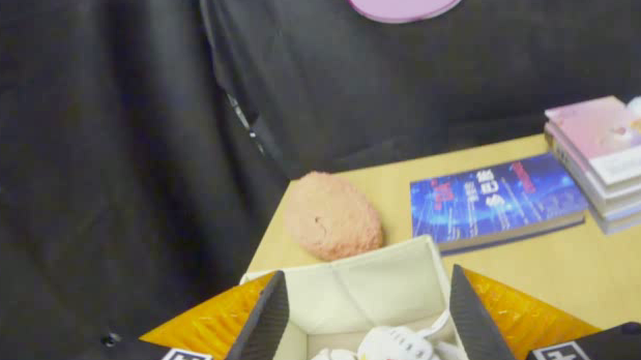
Q1. Say which is nearer to the lens: the blue book located at (495,200) or the open storage box located at (366,286). Format: JSON
A1. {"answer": "open storage box"}

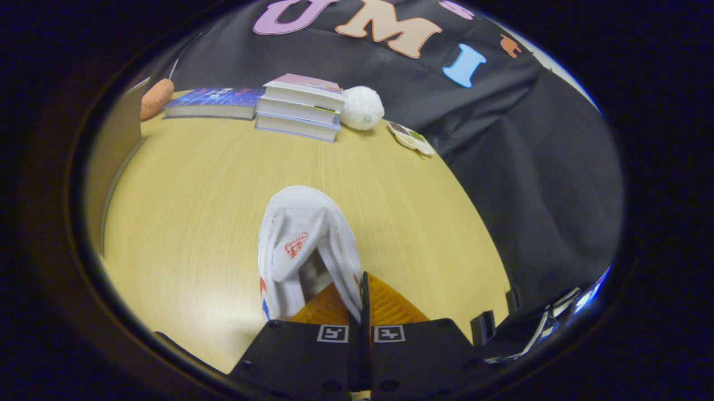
Q2. Say which is nearer to the lens: the small patterned card located at (411,138) or the white ball located at (362,108). Format: JSON
A2. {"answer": "white ball"}

